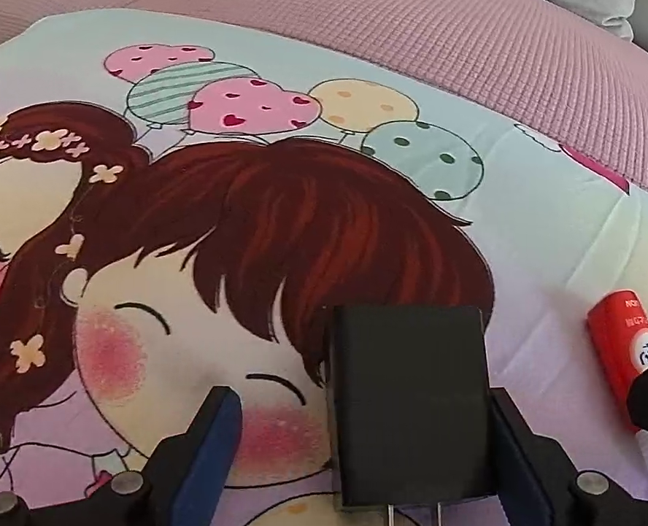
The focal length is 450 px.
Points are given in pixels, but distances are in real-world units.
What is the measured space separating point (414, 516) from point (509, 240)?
11.4cm

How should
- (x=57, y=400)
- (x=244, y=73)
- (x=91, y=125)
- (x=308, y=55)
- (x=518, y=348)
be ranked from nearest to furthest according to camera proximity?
(x=57, y=400), (x=518, y=348), (x=91, y=125), (x=244, y=73), (x=308, y=55)

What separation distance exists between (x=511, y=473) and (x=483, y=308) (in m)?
0.074

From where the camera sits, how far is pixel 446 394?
98 millimetres

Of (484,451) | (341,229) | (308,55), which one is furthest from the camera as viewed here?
(308,55)

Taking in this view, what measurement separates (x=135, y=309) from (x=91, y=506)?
76 mm

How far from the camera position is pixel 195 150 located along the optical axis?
0.179 meters

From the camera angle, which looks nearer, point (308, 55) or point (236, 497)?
point (236, 497)

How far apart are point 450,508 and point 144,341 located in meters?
0.102

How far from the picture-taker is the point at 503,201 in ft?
0.613

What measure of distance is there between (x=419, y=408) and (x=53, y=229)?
139 mm

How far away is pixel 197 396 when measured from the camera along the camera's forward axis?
121mm

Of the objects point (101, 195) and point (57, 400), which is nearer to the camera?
point (57, 400)

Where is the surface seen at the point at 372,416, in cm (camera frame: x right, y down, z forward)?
(1.1, 3.5, 9.6)

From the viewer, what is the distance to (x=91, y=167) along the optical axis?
0.542ft

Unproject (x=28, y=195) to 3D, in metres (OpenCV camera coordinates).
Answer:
(-0.121, -0.029, 0.153)

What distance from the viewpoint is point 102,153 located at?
17.2 cm

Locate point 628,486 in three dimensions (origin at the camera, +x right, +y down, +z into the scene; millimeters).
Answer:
(100, 74, 110)

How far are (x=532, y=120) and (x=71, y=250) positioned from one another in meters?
0.285

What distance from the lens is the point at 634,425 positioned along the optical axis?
123 mm

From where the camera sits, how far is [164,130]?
0.613 ft

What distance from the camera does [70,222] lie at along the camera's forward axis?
0.148m
